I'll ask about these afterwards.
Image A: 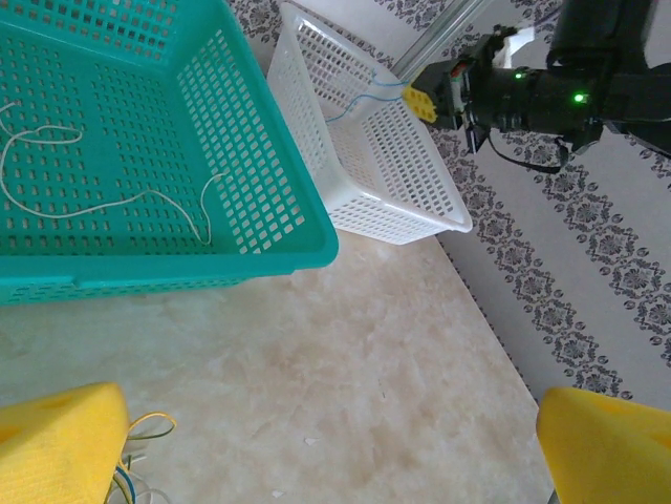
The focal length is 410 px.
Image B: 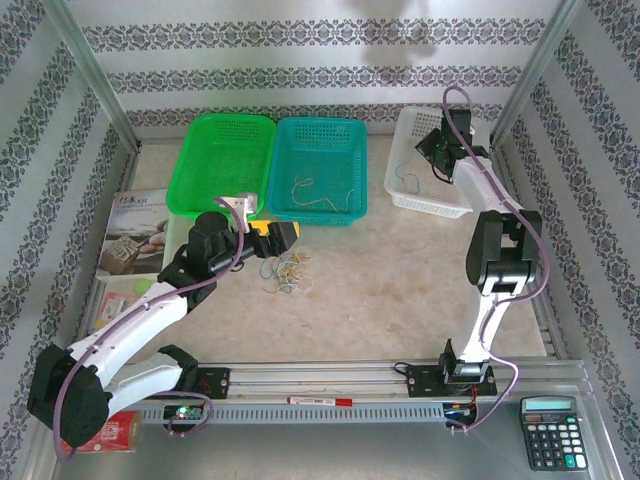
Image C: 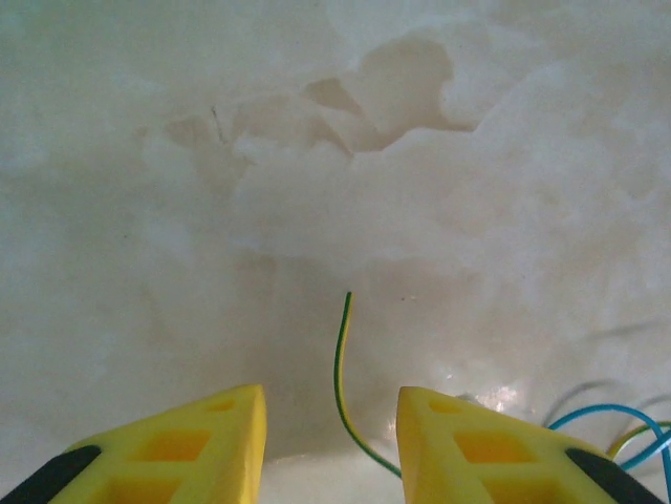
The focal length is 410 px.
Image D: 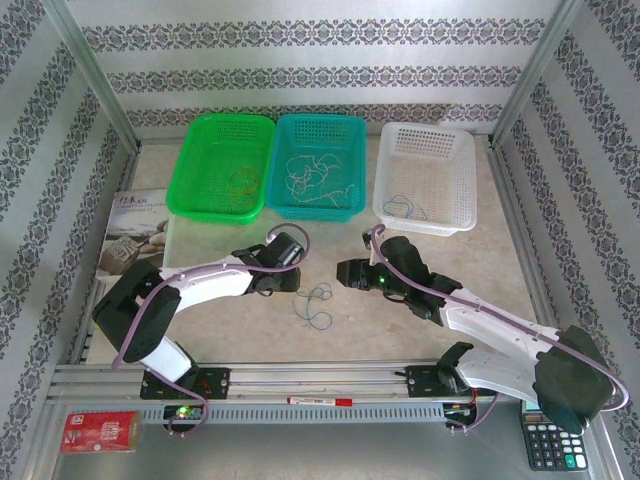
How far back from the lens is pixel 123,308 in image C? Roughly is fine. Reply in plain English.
From the lens, pixel 123,308 in image C is about 10 centimeters away.
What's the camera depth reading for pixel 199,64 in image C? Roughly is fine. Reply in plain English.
The picture puts pixel 199,64 in image C at a depth of 10 centimeters.
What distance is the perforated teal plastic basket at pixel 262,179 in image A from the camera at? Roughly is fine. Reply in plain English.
The distance between the lens and the perforated teal plastic basket at pixel 262,179 in image A is 38 centimeters.
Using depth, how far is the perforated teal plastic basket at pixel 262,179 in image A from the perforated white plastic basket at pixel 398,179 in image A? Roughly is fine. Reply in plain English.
Going straight from the perforated teal plastic basket at pixel 262,179 in image A to the perforated white plastic basket at pixel 398,179 in image A covers 32 centimeters.
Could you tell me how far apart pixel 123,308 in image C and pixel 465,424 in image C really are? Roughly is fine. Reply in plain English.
Measured point to point, pixel 123,308 in image C and pixel 465,424 in image C are 8 centimeters apart.
